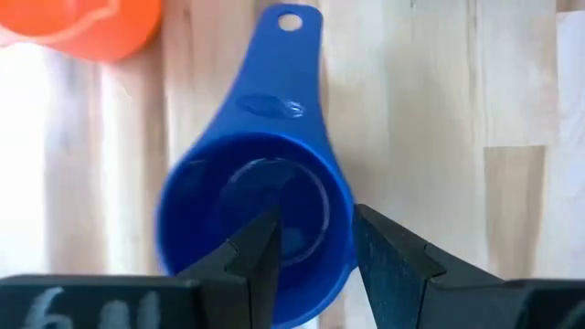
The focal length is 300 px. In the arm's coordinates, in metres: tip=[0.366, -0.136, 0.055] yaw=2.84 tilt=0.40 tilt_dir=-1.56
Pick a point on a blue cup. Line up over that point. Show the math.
Blue cup: at (259, 164)
Going straight down, the gripper lands at: (325, 206)
Offset right in the picture ~ -0.036 m
Offset up in the picture ~ 0.021 m
Picture right, in the arm's axes = (cos(yaw), sin(yaw)) = (cos(2.84), sin(2.84)) = (-0.955, 0.297)
Picture up, in the arm's axes = (-sin(yaw), cos(yaw)) = (-0.297, -0.955)
Move = offset right * picture right + offset up * picture up = -0.036 * (-0.955, 0.297) + 0.021 * (-0.297, -0.955) = (0.028, -0.031) m
New position = tip + move = (0.366, -0.136) + (0.028, -0.031) = (0.394, -0.167) m
Distance to move = sqrt(0.028**2 + (-0.031)**2) = 0.042 m
Lined up to begin with (within 0.02 m)? 0.042 >= 0.02, so no
